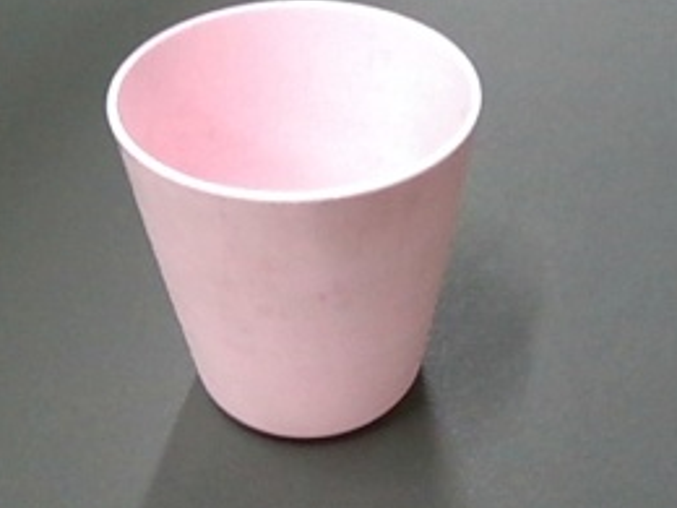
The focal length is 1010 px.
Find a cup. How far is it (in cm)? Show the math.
Location: (292, 131)
Edge pixels: (261, 3), (395, 403)
Size in the image = sqrt((395 - 261)^2 + (403 - 3)^2) = 422 px
Real size ≈ 9.9 cm
Depth = focal length * real size / size in the image = 1010 * 9.9 / 422 = 23.7 cm
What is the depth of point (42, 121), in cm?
34.4
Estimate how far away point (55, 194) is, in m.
0.313
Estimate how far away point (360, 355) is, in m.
0.219
